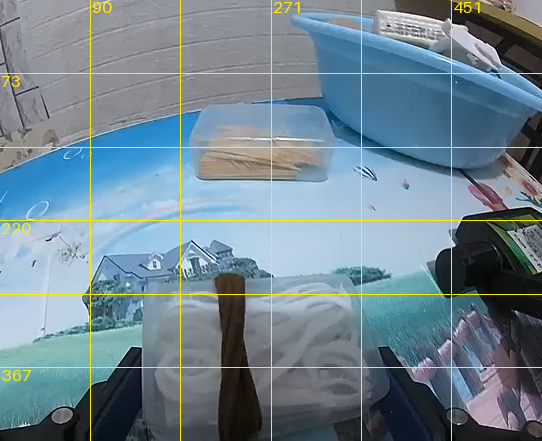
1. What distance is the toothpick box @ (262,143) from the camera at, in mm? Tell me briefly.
Around 201mm.
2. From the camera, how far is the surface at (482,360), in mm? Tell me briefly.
Roughly 112mm.
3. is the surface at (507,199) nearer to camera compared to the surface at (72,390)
nope
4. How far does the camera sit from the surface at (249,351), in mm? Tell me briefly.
94mm from the camera.
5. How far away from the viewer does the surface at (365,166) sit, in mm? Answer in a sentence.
It's roughly 223mm from the lens.
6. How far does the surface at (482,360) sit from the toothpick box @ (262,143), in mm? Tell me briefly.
Around 179mm.
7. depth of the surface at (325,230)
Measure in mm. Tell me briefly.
About 171mm.
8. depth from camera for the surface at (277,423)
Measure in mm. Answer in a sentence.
I'd say 84mm.
